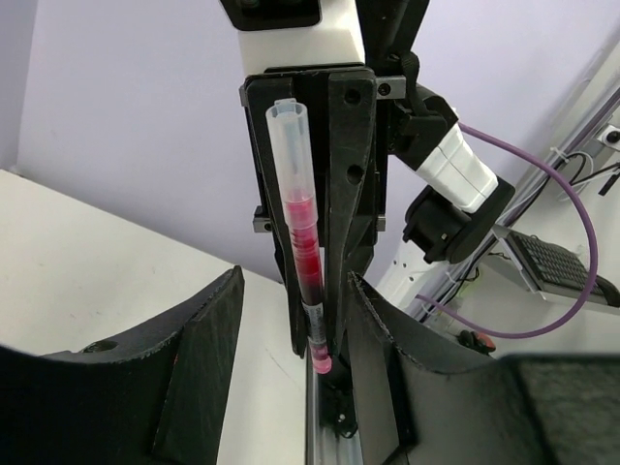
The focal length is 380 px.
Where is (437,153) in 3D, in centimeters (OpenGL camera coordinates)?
(12.1, 7.6, -35.5)

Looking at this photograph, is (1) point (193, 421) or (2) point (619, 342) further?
(2) point (619, 342)

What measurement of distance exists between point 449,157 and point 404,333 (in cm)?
33.0

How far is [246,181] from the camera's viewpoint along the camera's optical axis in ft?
2.73

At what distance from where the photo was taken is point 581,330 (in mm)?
1188

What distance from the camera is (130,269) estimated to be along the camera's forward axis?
2.339ft

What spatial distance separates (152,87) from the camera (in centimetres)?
73.7

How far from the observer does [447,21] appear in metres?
0.71

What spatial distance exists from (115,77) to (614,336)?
156.0 cm

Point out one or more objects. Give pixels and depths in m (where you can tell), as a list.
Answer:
- pale see-through pen cap [289,145]
- red pen [306,262]: 0.142 m

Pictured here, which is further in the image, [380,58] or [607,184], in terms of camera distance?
[607,184]

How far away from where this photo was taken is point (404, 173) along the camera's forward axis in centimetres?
82.5

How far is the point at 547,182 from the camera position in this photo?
2.642 ft

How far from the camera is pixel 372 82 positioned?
0.536 feet

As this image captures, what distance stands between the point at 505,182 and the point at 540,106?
1.525 ft

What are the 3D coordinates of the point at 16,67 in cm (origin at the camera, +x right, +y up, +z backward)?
(-53.4, 30.7, -68.7)

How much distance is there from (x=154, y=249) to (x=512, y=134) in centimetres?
81.0

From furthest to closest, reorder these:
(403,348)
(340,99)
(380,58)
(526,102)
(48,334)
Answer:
(526,102) → (48,334) → (380,58) → (340,99) → (403,348)
